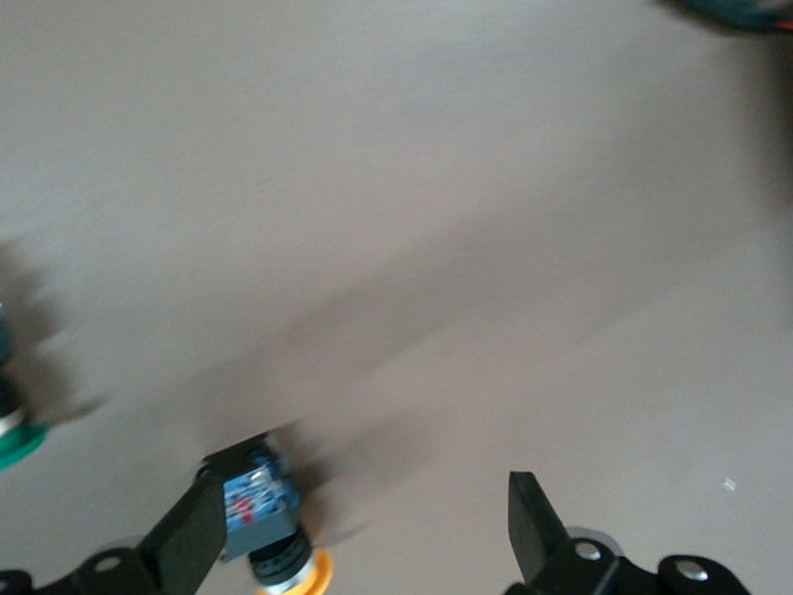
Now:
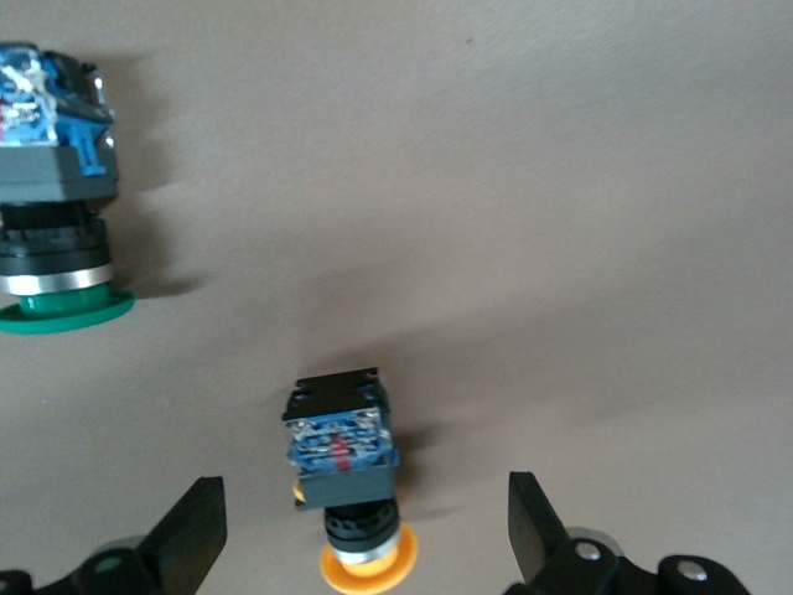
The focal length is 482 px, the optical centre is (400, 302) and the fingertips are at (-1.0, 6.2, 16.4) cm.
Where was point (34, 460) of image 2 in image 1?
out of view
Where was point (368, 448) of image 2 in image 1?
[264, 499]
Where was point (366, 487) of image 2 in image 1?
[272, 530]
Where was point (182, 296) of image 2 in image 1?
[89, 416]
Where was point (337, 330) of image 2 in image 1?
[225, 411]
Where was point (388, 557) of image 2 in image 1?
[308, 579]
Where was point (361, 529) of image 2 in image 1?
[277, 565]
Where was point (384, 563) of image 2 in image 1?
[305, 585]
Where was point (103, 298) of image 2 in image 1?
[20, 437]
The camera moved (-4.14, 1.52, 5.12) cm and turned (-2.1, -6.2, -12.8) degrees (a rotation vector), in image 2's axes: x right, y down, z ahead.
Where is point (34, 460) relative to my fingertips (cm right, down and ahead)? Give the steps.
In image 1: out of view, so can't triangulate
Estimated depth ~ 19.1 cm
Right of the camera ~ -14.7 cm
Down from the camera ~ 6.3 cm
From the fingertips = (right, down, depth) - fingertips = (-14.7, 6.3, 19.1) - (-1.0, 6.2, 16.4) = (-13.7, 0.1, 2.7) cm
If I closed now, would that point be between the fingertips? no
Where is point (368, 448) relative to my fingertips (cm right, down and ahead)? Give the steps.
In image 1: (264, 499)
Lens distortion: small
Without the rotation = (264, 499) rotated by (2.1, 6.2, 12.8) degrees = (284, 446)
Shift in x = 284 - 368 = -84 px
Pixels from centre = 284 - 400 = -116 px
Depth = (focal length * move right - pixels from centre * move ahead) / shift = (482 * (-4.14) - (-116) * 5.12) / (-84) = (-1995.48 - (-593.92)) / (-84) = -1401.56 / (-84) = 16.7 cm
Right of the camera = (x - centre x) * depth / focal length = (368 - 400) * 16.7 / 482 = -1.1 cm
Down from the camera = (y - centre y) * depth / focal length = (448 - 302) * 16.7 / 482 = 5.1 cm
From the fingertips = (right, down, depth) - fingertips = (-1.1, 5.1, 16.7) - (-1.0, 6.2, 16.4) = (-0.1, -1.1, 0.3) cm
If I closed now, would that point be between the fingertips? maybe
